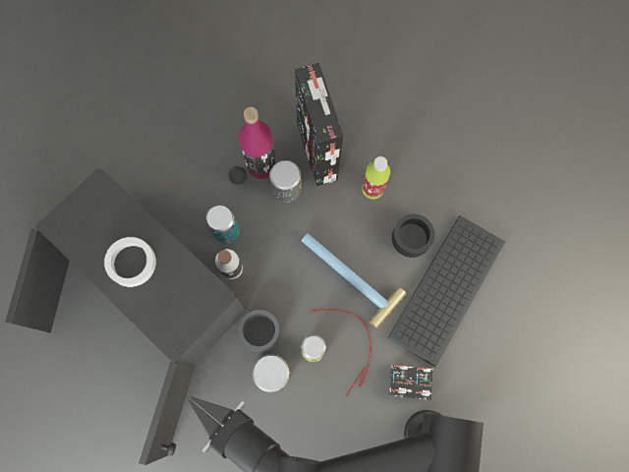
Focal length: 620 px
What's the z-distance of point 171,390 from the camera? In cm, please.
128 cm
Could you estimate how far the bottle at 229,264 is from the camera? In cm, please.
141 cm
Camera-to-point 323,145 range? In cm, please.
133 cm
